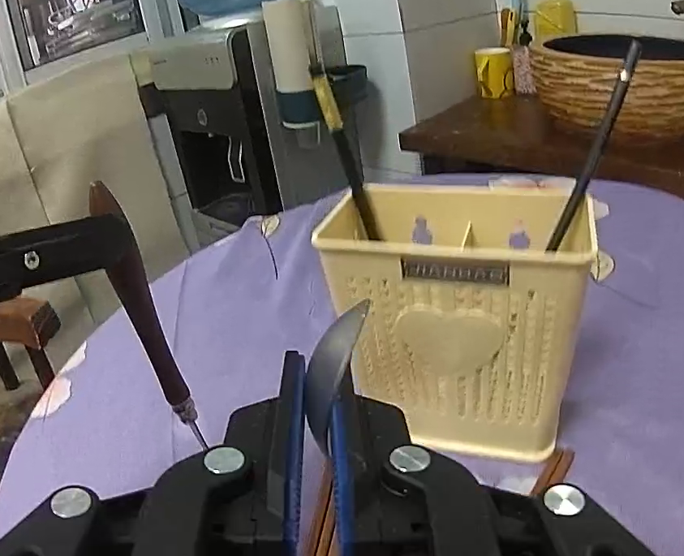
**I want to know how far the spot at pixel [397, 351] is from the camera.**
Around 0.275 meters.

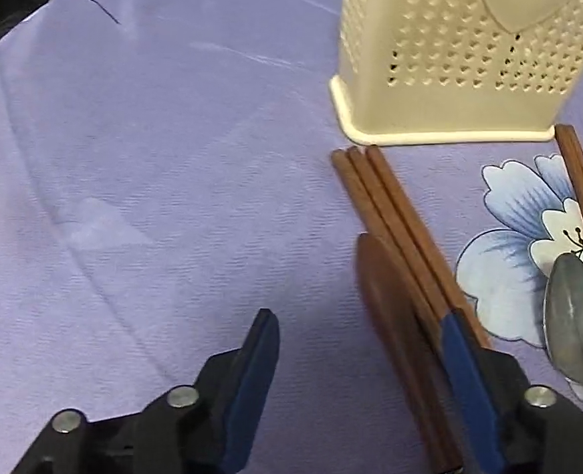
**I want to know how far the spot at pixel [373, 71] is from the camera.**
Around 0.165 meters.

